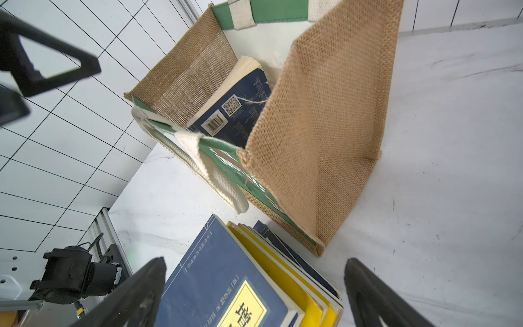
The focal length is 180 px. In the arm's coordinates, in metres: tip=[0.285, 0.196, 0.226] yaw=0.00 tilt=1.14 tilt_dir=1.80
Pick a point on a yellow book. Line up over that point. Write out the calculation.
Yellow book: at (289, 285)
Where the gripper would land: (306, 284)
Gap right in the image: about -0.014 m
Gap up in the image: about -0.001 m
Image right, in the arm's axes = (cos(yaw), sin(yaw)) = (cos(0.00), sin(0.00)) = (1.000, 0.000)
Image up, in the arm's axes = (-sin(yaw), cos(yaw)) = (0.000, 1.000)
Move = gap right * image right + gap up * image up = -0.014 * (1.000, 0.000) + (-0.001) * (0.000, 1.000) = (-0.014, -0.001) m
New position = tip + move = (0.285, 0.196) + (-0.014, -0.001) = (0.271, 0.195) m
Distance to move = sqrt((-0.014)^2 + (-0.001)^2) = 0.014 m
Lined up before moving (within 0.02 m)? 0.014 < 0.02, so yes
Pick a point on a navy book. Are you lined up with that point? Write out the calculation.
Navy book: at (218, 291)
Where the gripper would land: (306, 284)
Gap right in the image: about -0.077 m
Gap up in the image: about -0.005 m
Image right, in the arm's axes = (cos(yaw), sin(yaw)) = (cos(0.00), sin(0.00)) = (1.000, 0.000)
Image up, in the arm's axes = (-sin(yaw), cos(yaw)) = (0.000, 1.000)
Move = gap right * image right + gap up * image up = -0.077 * (1.000, 0.000) + (-0.005) * (0.000, 1.000) = (-0.077, -0.005) m
New position = tip + move = (0.285, 0.196) + (-0.077, -0.005) = (0.208, 0.191) m
Distance to move = sqrt((-0.077)^2 + (-0.005)^2) = 0.077 m
Lined up (within 0.02 m)? 0.077 >= 0.02, so no
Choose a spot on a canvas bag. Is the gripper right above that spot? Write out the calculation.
Canvas bag: at (324, 125)
Where the gripper would land: (306, 284)
Gap right in the image: about 0.051 m
Gap up in the image: about 0.118 m
Image right, in the arm's axes = (cos(yaw), sin(yaw)) = (cos(0.00), sin(0.00)) = (1.000, 0.000)
Image up, in the arm's axes = (-sin(yaw), cos(yaw)) = (0.000, 1.000)
Move = gap right * image right + gap up * image up = 0.051 * (1.000, 0.000) + 0.118 * (0.000, 1.000) = (0.051, 0.118) m
New position = tip + move = (0.285, 0.196) + (0.051, 0.118) = (0.336, 0.314) m
Distance to move = sqrt(0.051^2 + 0.118^2) = 0.129 m
Lined up (within 0.02 m)? 0.129 >= 0.02, so no
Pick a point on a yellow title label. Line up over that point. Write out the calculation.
Yellow title label: at (246, 311)
Where the gripper would land: (306, 284)
Gap right in the image: about -0.046 m
Gap up in the image: about -0.019 m
Image right, in the arm's axes = (cos(yaw), sin(yaw)) = (cos(0.00), sin(0.00)) = (1.000, 0.000)
Image up, in the arm's axes = (-sin(yaw), cos(yaw)) = (0.000, 1.000)
Move = gap right * image right + gap up * image up = -0.046 * (1.000, 0.000) + (-0.019) * (0.000, 1.000) = (-0.046, -0.019) m
New position = tip + move = (0.285, 0.196) + (-0.046, -0.019) = (0.239, 0.177) m
Distance to move = sqrt((-0.046)^2 + (-0.019)^2) = 0.050 m
Lined up before moving (within 0.02 m)? 0.050 >= 0.02, so no
